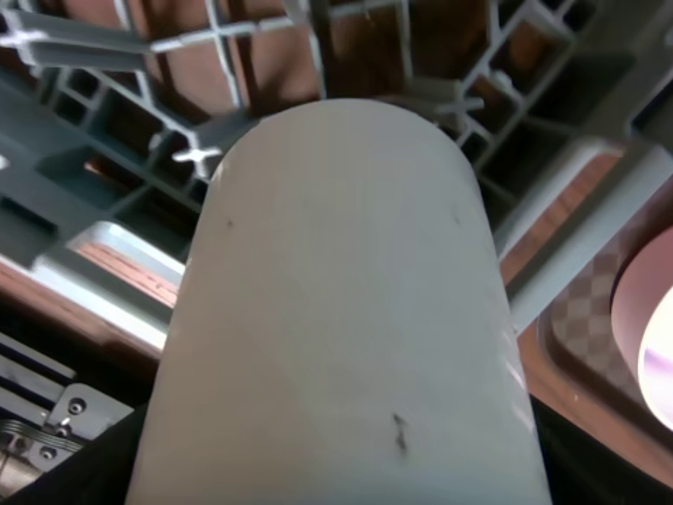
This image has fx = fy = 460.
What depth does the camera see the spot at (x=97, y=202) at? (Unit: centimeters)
17.6cm.
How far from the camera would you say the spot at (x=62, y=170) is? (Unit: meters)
0.185m.
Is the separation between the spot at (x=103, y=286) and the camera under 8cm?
No.
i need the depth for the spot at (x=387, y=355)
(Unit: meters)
0.068m.
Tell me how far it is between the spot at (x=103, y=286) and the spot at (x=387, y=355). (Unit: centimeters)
10.6cm.
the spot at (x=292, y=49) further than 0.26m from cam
No.
